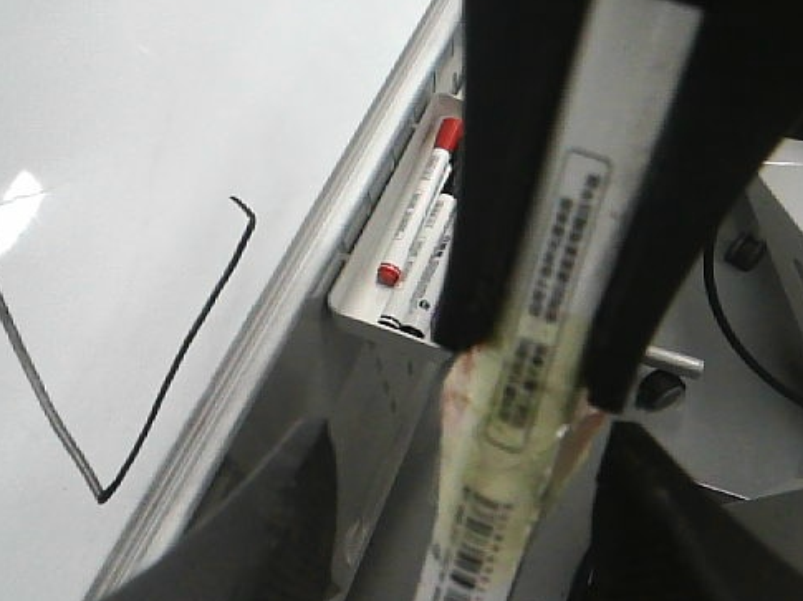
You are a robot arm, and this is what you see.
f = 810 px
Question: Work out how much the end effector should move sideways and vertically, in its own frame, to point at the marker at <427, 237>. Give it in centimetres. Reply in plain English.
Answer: The in-plane displacement from the gripper axis to the marker at <427, 237> amounts to 2.1 centimetres left and 11.8 centimetres down.

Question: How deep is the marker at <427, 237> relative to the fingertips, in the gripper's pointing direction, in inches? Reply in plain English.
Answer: The approach-axis offset between the TCP and the marker at <427, 237> is 16.7 inches.

